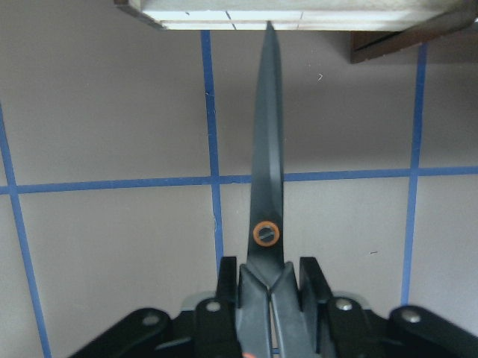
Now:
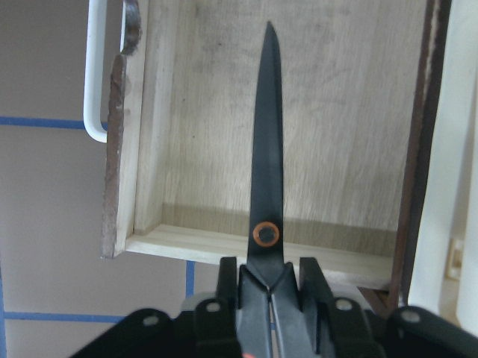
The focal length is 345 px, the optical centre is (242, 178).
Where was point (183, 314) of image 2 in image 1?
on the gripper
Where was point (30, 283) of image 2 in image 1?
[39, 134]
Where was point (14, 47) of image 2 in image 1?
out of view
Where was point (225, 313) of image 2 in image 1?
on the gripper
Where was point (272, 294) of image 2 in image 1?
moved
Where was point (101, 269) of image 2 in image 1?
[111, 112]
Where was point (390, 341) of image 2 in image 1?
on the gripper
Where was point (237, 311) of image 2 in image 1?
moved
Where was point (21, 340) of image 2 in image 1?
[37, 196]
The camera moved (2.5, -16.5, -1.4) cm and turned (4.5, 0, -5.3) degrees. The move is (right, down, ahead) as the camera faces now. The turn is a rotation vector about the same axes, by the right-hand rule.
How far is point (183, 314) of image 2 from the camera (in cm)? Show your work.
In image 1: it moves with the camera, so can't triangulate
Depth ≈ 11.9 cm
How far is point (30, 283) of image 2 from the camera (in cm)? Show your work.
In image 1: (39, 134)
Lens distortion: small
Corrected for the turn = (39, 134) rotated by (-4.5, 0, 5.3) degrees = (44, 143)
Shift in y = 143 - 283 = -140 px
Pixels from centre = 143 - 178 = -35 px
Depth = (focal length * move down - pixels from centre * move ahead) / shift = (345 * (-16.5) - (-35) * (-1.4)) / (-140) = (-5692.5 - 49) / (-140) = -5741.5 / (-140) = 41.0 cm
